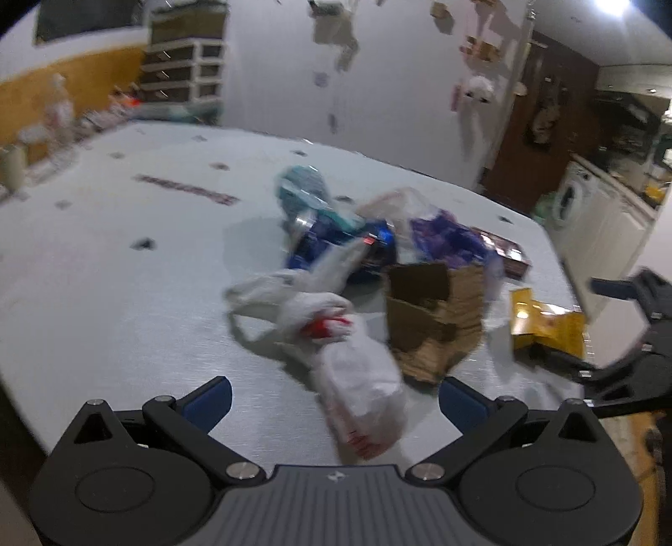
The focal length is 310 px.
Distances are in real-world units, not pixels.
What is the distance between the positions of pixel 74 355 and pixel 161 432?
7.91 inches

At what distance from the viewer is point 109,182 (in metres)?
0.413

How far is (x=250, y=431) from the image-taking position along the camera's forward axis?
184 millimetres

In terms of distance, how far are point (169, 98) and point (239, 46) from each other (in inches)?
14.63

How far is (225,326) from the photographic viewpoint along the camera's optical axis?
0.795ft

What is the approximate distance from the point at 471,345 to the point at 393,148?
105.8 centimetres

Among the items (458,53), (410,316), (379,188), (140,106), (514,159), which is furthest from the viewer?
(514,159)

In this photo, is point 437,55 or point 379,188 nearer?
point 379,188

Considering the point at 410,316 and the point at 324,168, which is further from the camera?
the point at 324,168

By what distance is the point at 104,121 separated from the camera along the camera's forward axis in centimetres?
83.6

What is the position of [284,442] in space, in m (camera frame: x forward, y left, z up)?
(0.183, 0.032, -0.085)

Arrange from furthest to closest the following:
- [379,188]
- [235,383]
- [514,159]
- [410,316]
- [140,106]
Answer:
[514,159]
[140,106]
[379,188]
[410,316]
[235,383]

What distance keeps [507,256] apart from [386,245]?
0.661 ft

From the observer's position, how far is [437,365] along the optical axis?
0.226 meters

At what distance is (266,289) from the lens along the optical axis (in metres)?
0.218

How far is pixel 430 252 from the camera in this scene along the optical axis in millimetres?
329

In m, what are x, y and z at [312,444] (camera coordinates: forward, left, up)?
(0.185, 0.014, -0.086)

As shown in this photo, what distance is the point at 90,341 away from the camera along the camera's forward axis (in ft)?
0.665

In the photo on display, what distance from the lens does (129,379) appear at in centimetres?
19.0

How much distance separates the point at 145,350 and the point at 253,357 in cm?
8.8

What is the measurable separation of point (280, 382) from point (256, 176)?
1.243ft

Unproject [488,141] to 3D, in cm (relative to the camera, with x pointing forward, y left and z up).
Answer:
(91.1, -54.8, 59.4)

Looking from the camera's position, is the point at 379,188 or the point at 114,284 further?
the point at 379,188
